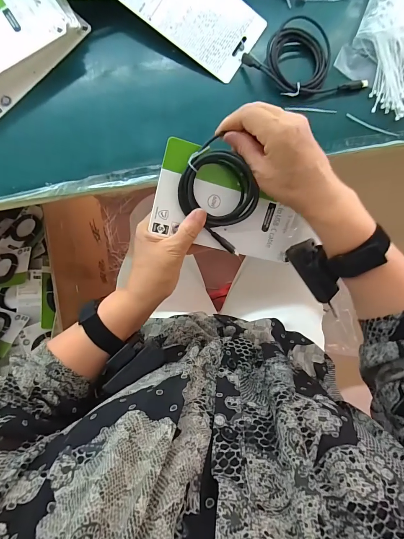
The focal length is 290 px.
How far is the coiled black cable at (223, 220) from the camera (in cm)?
31.1
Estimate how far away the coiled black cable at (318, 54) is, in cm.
36.8
